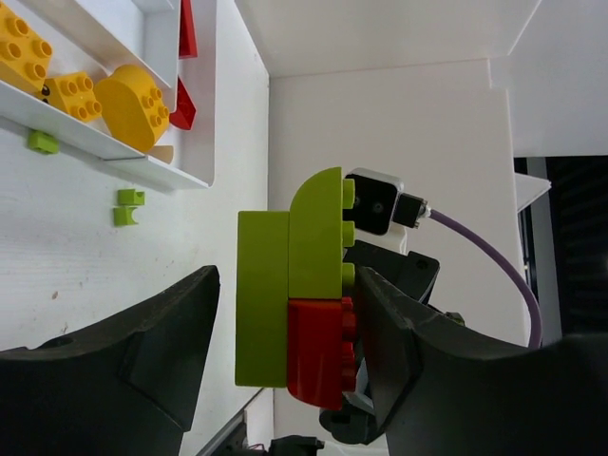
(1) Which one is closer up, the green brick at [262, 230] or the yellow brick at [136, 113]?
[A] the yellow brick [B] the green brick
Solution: B
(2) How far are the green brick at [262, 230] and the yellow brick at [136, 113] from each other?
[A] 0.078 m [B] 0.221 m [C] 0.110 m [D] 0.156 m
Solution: B
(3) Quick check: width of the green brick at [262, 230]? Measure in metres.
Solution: 0.018 m
